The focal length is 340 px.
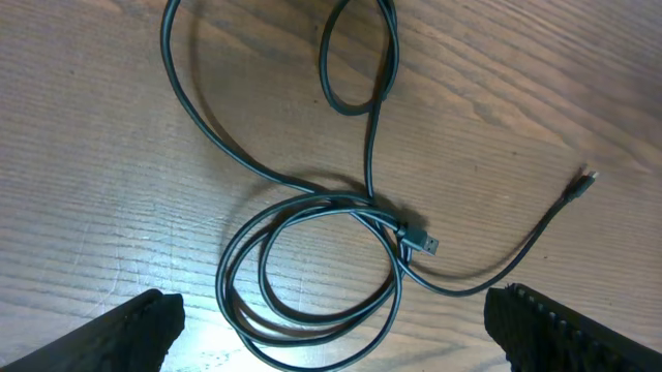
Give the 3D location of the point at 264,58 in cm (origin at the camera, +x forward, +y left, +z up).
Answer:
(20.9, 4.3, 8.0)

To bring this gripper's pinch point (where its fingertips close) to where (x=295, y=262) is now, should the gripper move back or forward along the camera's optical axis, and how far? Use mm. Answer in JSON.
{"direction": "forward", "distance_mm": 133}

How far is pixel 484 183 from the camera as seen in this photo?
264mm

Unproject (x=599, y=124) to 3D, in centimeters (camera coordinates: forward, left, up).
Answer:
(29.0, -23.2, 5.5)

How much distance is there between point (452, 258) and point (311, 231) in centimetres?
11.6

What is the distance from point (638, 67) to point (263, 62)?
328 mm

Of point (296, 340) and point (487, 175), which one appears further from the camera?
point (487, 175)

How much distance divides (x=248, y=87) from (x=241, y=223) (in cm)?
8.6

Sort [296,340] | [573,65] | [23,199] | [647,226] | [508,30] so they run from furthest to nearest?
[647,226] > [573,65] > [508,30] > [296,340] > [23,199]

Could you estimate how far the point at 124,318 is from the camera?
7.5 centimetres

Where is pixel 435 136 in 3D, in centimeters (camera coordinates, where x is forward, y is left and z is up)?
(24.8, -7.6, 3.7)

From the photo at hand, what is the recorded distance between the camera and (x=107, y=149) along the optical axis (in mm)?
191

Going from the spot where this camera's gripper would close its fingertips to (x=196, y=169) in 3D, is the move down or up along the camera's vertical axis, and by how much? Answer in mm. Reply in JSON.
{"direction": "up", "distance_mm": 44}

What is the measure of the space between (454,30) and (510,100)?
0.072 meters

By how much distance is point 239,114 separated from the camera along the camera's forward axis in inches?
8.21

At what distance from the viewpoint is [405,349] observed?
0.260m

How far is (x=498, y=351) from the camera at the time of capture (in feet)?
0.937

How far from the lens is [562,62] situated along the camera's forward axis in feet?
0.893

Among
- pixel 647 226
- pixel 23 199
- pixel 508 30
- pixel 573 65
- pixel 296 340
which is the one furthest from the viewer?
pixel 647 226

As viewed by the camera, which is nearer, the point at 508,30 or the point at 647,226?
the point at 508,30

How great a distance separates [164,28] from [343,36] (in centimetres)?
10.8

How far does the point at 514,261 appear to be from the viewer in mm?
276

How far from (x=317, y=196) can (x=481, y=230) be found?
0.459ft

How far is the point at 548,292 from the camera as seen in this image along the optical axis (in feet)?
0.968

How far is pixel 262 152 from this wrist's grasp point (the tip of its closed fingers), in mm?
139

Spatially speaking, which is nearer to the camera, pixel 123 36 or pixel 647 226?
pixel 123 36

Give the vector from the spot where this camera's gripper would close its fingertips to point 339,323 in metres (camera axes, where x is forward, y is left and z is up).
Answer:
(0.147, -0.005, -0.066)
